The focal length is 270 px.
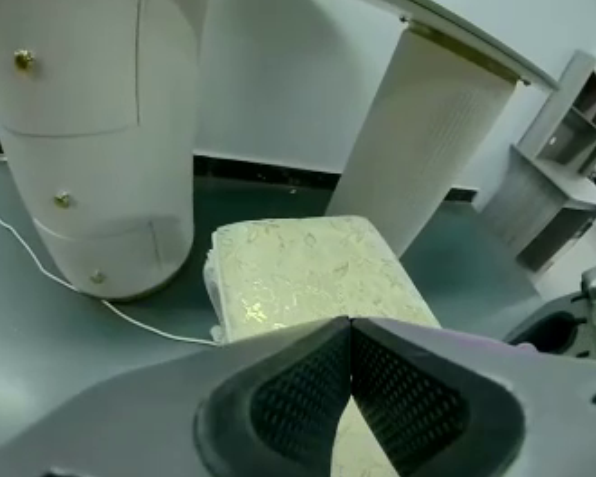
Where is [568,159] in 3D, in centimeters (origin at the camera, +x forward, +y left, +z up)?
(120.0, -173.4, 44.3)

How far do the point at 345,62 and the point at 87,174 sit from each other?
76.5cm

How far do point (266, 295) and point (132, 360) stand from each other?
510 millimetres

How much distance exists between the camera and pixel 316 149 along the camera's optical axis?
100.2cm

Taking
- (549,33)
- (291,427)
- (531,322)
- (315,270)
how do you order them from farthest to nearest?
(549,33) > (315,270) > (531,322) > (291,427)

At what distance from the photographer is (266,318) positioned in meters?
0.288

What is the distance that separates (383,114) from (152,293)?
28.52 inches

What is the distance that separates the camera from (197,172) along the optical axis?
1009mm

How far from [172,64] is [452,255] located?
3.999 ft

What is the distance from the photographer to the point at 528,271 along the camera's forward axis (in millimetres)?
1338

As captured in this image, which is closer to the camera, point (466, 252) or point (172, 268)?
point (172, 268)

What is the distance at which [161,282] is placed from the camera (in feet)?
2.273

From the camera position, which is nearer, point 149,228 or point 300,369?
point 300,369

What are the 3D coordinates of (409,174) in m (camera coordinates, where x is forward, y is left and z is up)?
(0.555, -0.244, 0.138)

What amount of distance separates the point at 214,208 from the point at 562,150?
198.4cm

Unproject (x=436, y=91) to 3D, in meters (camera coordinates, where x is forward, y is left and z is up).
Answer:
(0.416, -0.254, 0.271)

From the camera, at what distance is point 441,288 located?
994 millimetres

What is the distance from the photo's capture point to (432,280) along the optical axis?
1004 mm

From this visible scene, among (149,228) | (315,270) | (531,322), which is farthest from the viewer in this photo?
(149,228)

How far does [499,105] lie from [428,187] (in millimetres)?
234

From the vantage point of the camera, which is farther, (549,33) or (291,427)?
(549,33)

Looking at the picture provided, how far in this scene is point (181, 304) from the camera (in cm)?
70.7

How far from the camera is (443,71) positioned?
38.5 centimetres
